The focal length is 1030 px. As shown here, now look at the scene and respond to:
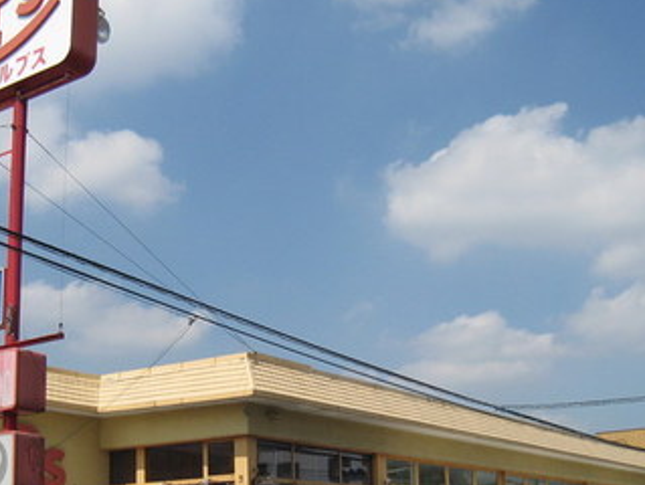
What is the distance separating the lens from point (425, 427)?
29869 mm

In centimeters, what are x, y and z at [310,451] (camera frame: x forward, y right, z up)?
(2607, -30, -533)

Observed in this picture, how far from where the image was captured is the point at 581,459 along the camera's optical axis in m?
40.4

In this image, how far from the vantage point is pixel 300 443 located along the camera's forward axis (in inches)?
1011

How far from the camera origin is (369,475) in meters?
28.4

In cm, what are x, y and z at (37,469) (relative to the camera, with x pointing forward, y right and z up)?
(1511, -430, -343)

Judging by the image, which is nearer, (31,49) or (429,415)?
(31,49)

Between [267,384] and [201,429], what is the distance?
2.19 m

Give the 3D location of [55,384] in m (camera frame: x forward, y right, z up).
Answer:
(24.77, -6.56, -3.50)

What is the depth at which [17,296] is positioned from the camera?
1555 centimetres

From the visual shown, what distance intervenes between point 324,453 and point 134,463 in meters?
4.92

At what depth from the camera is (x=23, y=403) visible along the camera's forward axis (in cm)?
1516

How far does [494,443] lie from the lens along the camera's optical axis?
34061mm

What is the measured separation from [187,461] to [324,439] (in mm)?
3759

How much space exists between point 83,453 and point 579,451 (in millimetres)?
21896

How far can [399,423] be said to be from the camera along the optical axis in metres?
28.6

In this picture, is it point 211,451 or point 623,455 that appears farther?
point 623,455

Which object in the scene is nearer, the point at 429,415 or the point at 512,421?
the point at 429,415

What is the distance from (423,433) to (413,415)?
1521 millimetres

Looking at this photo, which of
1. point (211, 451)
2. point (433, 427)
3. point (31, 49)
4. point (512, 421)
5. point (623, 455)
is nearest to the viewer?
point (31, 49)

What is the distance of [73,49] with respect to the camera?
1598 centimetres

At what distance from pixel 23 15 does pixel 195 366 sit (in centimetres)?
1038

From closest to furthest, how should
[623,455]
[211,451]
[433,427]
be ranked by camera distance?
[211,451], [433,427], [623,455]
